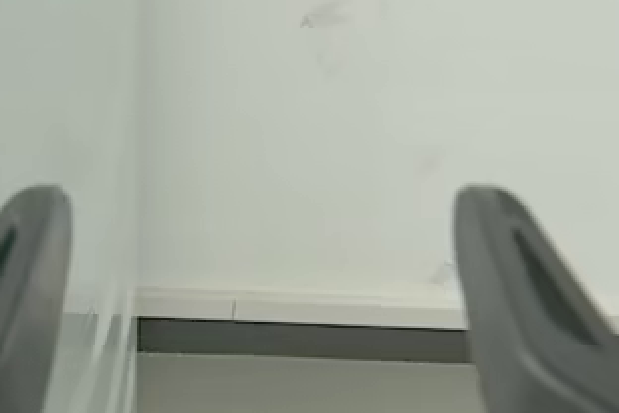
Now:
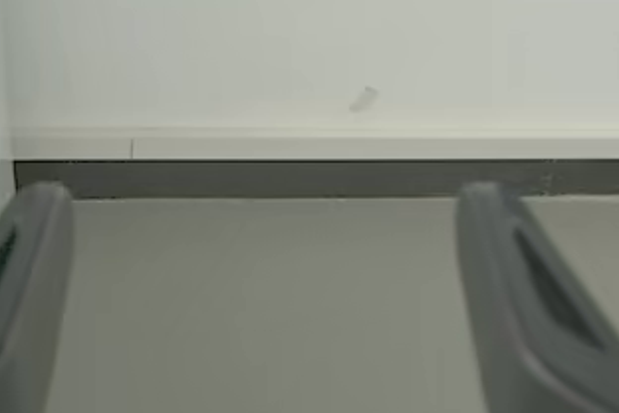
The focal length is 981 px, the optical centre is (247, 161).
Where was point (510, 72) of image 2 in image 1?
[574, 254]
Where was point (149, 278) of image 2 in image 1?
out of view
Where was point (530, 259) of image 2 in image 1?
on the gripper
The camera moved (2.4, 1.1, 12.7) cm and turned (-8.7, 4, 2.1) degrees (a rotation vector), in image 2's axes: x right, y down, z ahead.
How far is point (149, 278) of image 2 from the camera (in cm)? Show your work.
Match in image 1: out of view, so can't triangulate
Depth ≈ 84.9 cm
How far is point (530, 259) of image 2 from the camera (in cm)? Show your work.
Match in image 1: it moves with the camera, so can't triangulate
Depth ≈ 10.0 cm
